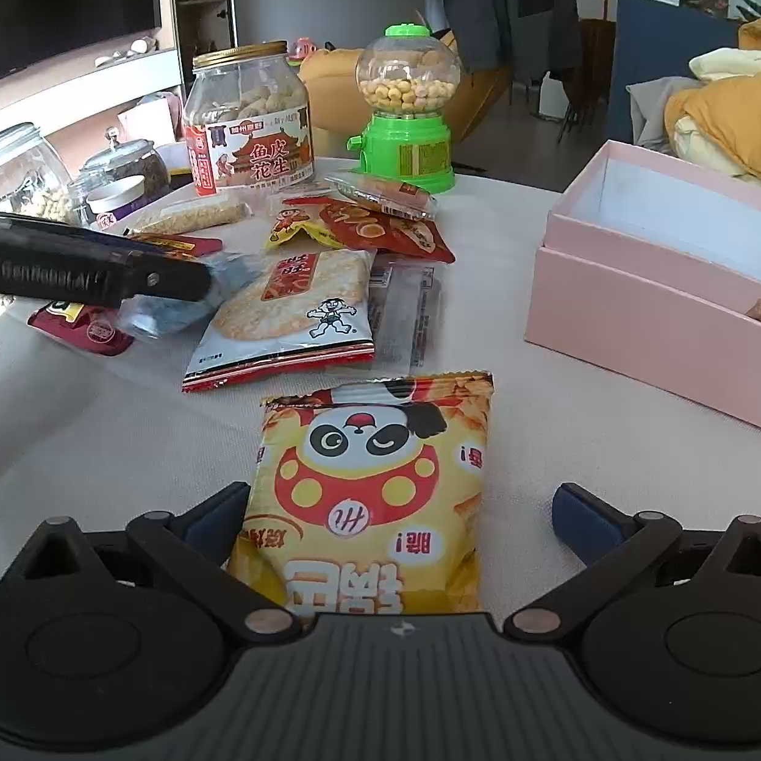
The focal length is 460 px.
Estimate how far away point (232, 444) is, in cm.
17.2
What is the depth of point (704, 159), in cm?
70.0
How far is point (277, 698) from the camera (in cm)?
4.1
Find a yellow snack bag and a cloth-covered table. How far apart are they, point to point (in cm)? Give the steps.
Yellow snack bag: pixel (369, 496), depth ≈ 12.5 cm
Cloth-covered table: pixel (92, 432), depth ≈ 17.6 cm
Difference in the image plane ≈ 13.6 cm
Depth difference = 17.6 - 12.5 = 5.1 cm
Straight-line distance = √(difference in the image plane² + depth difference²) = √(13.6² + 5.1²) = 14.5 cm
